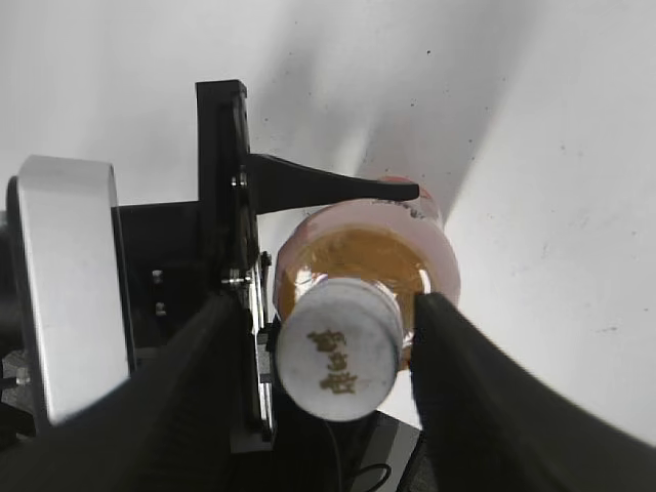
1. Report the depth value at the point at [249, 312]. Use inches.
~8.1 in
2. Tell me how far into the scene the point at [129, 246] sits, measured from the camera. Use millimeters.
~174 mm
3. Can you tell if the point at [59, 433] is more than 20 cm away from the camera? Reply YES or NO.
NO
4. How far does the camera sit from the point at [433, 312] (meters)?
~0.105 m
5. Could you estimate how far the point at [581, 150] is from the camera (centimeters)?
~29.1 cm
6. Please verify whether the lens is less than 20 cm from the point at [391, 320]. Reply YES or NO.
YES
